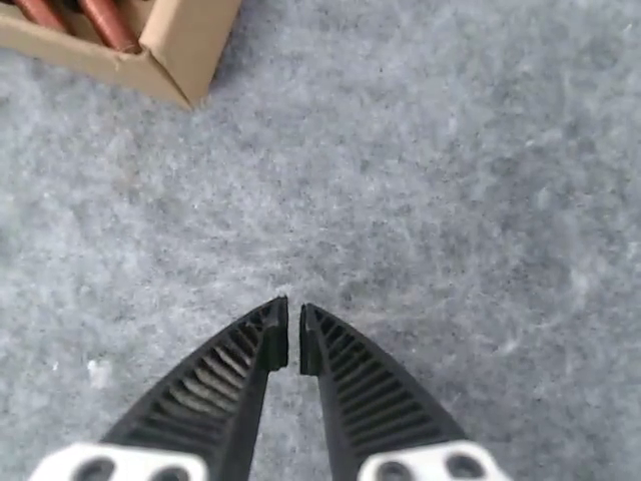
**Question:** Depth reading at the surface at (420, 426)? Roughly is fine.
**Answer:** 87mm

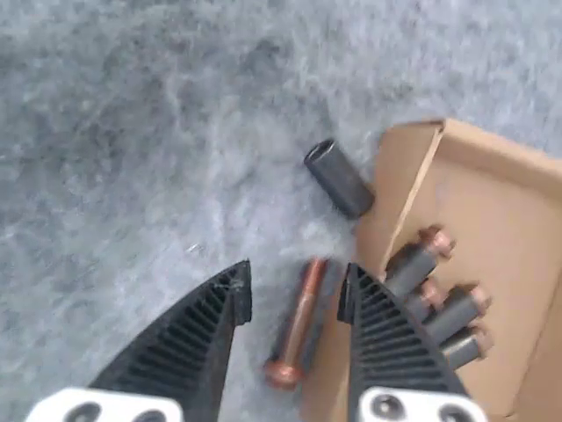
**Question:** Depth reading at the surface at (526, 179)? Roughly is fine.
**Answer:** 221mm

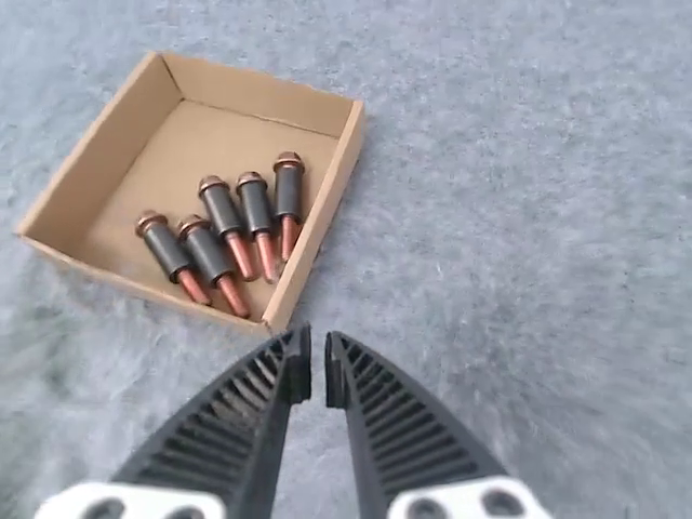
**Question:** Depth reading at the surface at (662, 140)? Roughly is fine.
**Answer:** 334mm

